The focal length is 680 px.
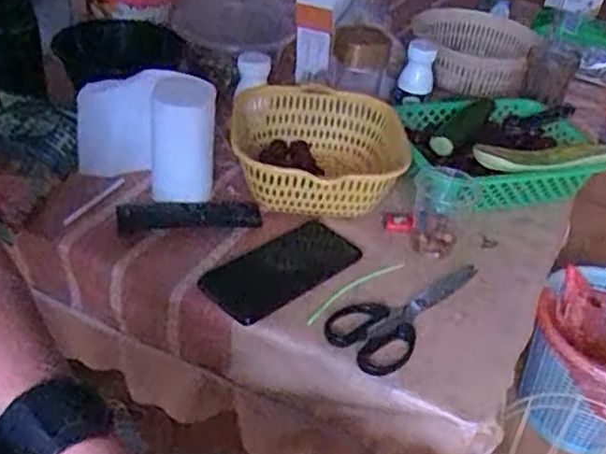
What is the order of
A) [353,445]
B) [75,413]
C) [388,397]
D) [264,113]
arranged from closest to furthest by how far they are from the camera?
[75,413] < [388,397] < [353,445] < [264,113]

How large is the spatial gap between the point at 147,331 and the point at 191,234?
0.107 meters

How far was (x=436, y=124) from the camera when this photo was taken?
2.878 feet

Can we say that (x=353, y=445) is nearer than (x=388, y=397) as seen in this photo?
No

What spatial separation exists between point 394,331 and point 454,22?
69.6cm

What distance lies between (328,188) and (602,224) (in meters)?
1.063

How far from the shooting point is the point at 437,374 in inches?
23.39

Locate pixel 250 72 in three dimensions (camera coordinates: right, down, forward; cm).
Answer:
(-6.3, -18.6, 82.5)

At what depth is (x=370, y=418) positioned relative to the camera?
0.611 m

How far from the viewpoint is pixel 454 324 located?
2.142 feet

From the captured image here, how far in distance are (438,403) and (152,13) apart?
674 millimetres

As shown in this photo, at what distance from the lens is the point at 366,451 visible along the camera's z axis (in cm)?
64.2

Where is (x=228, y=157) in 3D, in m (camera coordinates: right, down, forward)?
(-0.088, -0.083, 0.818)

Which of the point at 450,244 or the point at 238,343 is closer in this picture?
the point at 238,343

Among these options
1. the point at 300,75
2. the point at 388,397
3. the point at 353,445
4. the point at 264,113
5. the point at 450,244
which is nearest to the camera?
the point at 388,397

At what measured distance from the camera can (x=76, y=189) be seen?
29.34 inches

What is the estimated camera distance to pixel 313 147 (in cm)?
85.7

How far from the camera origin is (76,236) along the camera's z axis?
0.693 metres

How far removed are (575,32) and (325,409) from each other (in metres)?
0.838

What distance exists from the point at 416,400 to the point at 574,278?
1.939 feet

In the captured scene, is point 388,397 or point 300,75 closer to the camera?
point 388,397

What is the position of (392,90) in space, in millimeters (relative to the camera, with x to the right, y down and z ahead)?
(125, -191, 952)

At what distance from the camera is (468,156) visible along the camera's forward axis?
2.647ft
